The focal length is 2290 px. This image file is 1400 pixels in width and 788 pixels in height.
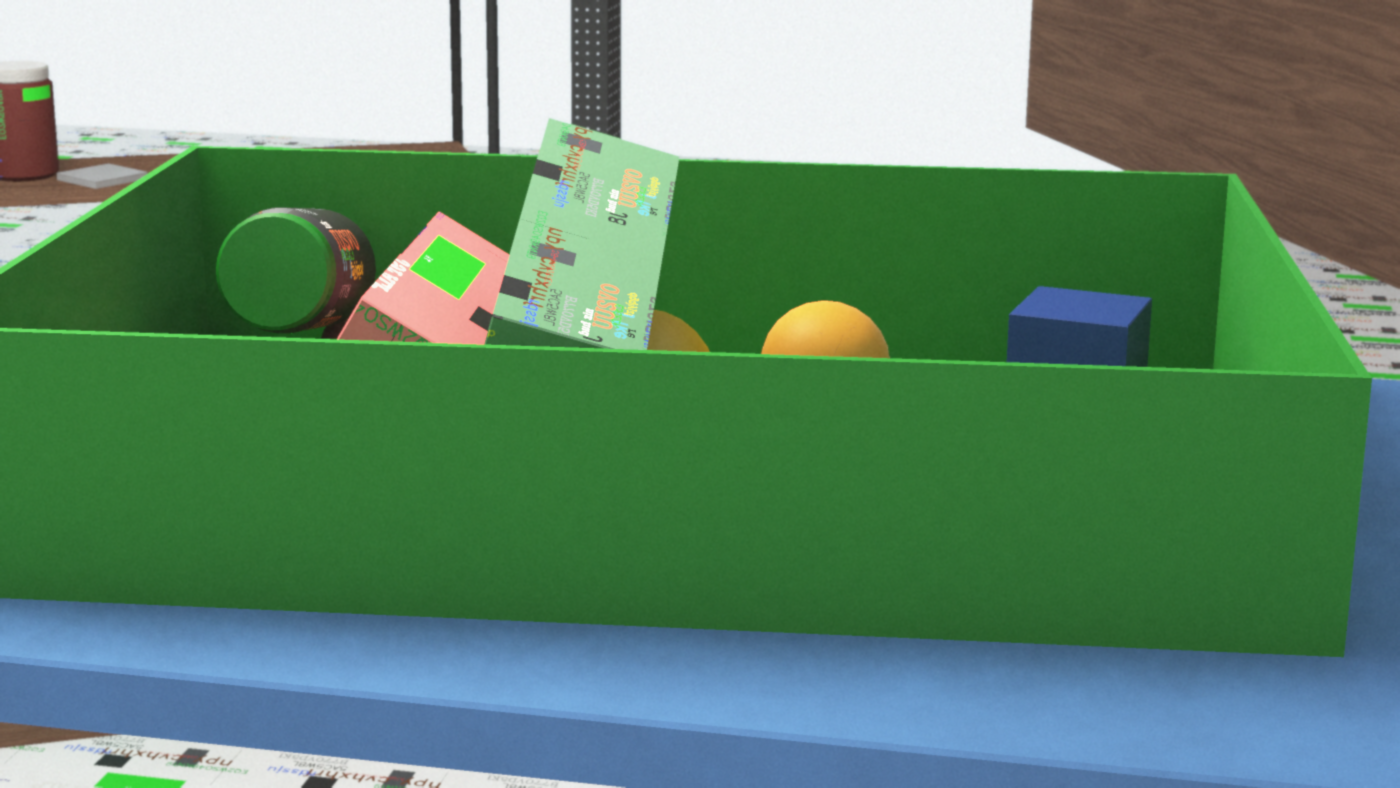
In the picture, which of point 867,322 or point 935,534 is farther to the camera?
point 867,322

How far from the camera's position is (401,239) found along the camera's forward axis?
1336 millimetres

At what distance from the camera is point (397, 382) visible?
0.942m

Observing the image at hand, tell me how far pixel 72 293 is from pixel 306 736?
331 mm

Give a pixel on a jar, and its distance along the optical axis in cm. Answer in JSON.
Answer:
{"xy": [295, 269], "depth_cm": 120.5}

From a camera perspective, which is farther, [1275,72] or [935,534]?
[1275,72]

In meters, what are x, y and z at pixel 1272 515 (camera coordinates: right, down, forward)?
(0.232, 0.049, 0.926)

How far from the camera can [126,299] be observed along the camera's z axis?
1.215m

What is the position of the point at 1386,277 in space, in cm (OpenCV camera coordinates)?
(140.3, -23.8, 467.4)

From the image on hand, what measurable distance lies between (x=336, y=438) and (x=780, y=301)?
0.430 m

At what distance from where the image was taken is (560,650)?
940 mm

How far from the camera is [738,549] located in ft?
3.118

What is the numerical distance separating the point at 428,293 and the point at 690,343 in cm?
13.4

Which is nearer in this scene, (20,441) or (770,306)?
(20,441)

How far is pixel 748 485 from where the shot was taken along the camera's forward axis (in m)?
0.942

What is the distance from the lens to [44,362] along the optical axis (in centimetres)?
95.3

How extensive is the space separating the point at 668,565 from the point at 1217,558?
225mm

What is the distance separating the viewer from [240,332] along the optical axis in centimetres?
136.1
